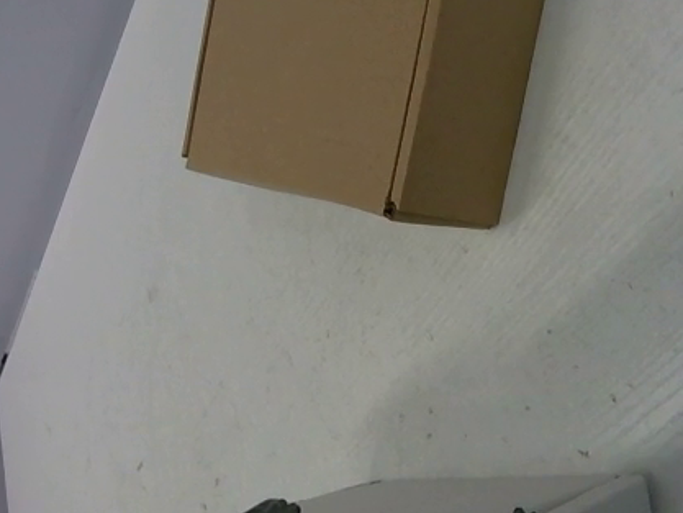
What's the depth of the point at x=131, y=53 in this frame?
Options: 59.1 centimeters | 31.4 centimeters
59.1 centimeters
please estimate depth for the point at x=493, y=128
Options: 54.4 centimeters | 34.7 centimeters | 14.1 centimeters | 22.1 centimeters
22.1 centimeters
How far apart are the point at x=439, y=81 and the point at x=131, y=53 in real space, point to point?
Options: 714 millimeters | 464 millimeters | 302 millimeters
464 millimeters
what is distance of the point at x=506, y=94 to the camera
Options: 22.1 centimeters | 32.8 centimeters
22.1 centimeters
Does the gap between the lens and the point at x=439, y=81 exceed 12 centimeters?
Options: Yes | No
Yes
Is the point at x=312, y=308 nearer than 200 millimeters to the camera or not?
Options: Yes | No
No
